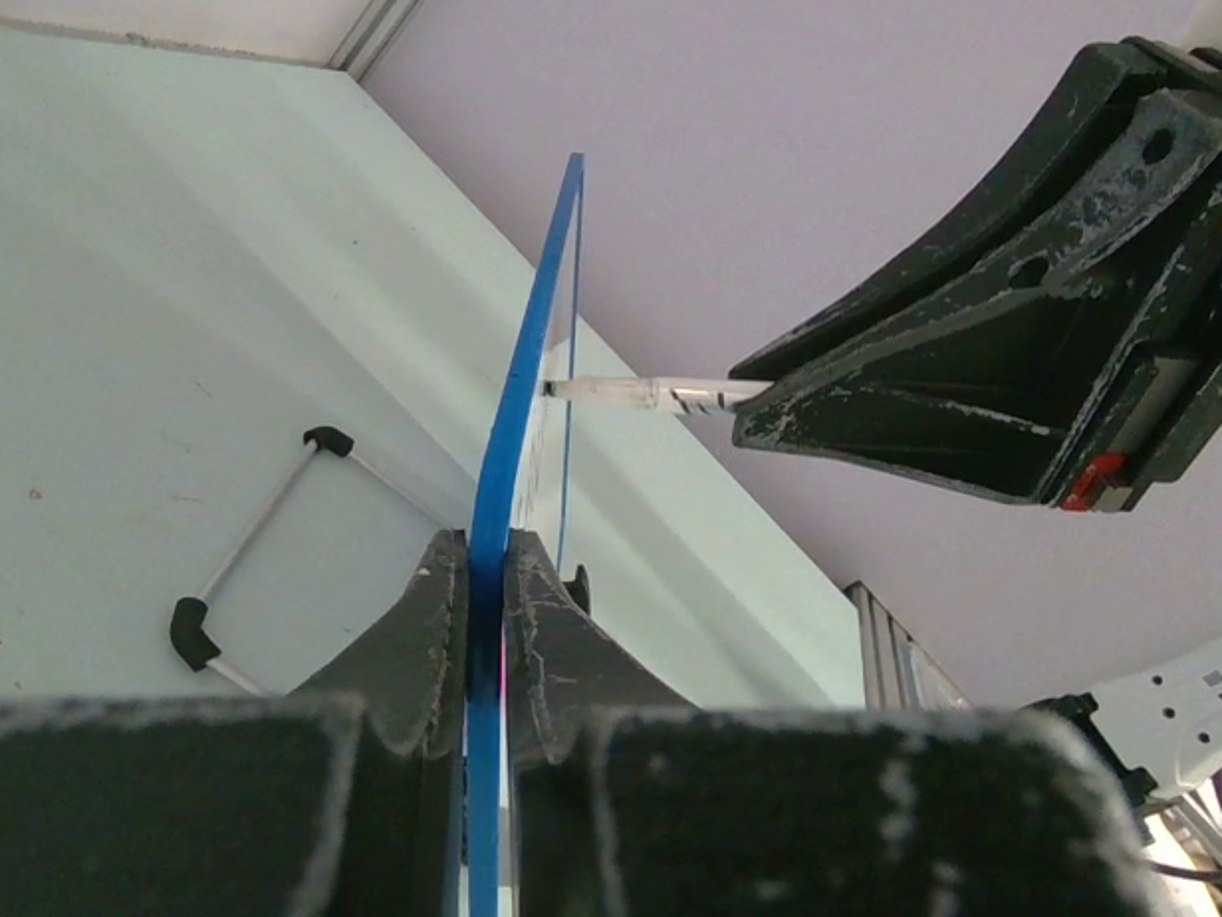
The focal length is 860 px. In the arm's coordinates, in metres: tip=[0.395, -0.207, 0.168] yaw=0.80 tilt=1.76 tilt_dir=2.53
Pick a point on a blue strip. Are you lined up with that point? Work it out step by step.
Blue strip: pixel (498, 475)
Spot straight below the gripper: (96, 915)
Gap right in the picture ≈ -0.009 m (as if seen from straight overhead; perspective puts the point's pixel right of the landing spot)
Gap up in the picture ≈ 0.001 m
Picture right, in the arm's axes = (cos(yaw), sin(yaw)) = (cos(0.80), sin(0.80)) = (0.697, 0.717)
Picture up, in the arm's axes = (-sin(yaw), cos(yaw)) = (-0.717, 0.697)
Move = gap right * picture right + gap up * picture up = -0.009 * (0.697, 0.717) + 0.001 * (-0.717, 0.697) = (-0.007, -0.006) m
Goal = tip + move = (0.395, -0.207) + (-0.007, -0.006) = (0.388, -0.213) m
Length of the move = sqrt((-0.007)^2 + (-0.006)^2) = 0.009 m
Lined up (within 0.02 m)? 0.009 < 0.02, so yes
